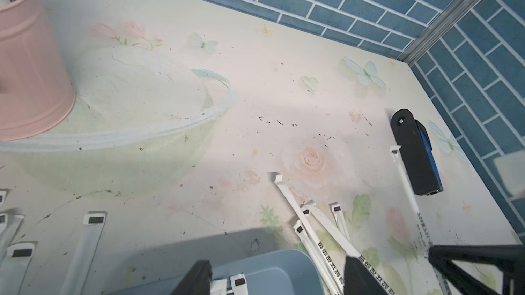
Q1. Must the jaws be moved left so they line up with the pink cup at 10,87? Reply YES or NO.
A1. YES

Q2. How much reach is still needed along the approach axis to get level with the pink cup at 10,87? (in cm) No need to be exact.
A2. 10 centimetres

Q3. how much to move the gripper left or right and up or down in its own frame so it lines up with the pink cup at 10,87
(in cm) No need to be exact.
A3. 19 centimetres left, then 4 centimetres up

